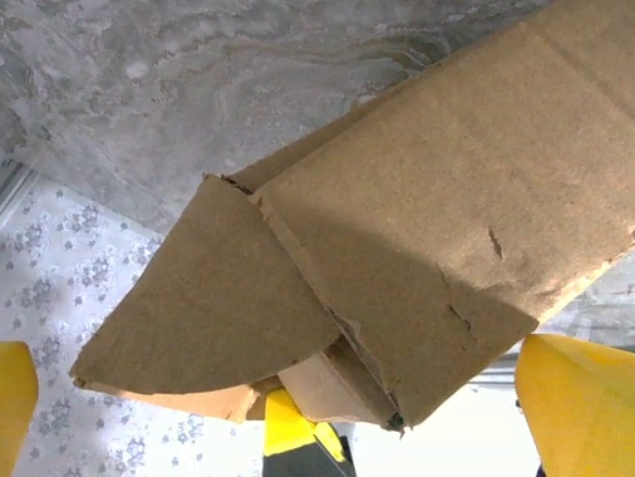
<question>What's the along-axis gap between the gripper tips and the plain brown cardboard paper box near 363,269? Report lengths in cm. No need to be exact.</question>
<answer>1</answer>
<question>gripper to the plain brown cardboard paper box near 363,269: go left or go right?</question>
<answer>right</answer>
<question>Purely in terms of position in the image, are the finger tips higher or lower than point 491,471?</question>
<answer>higher</answer>
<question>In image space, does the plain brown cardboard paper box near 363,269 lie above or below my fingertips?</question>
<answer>above</answer>
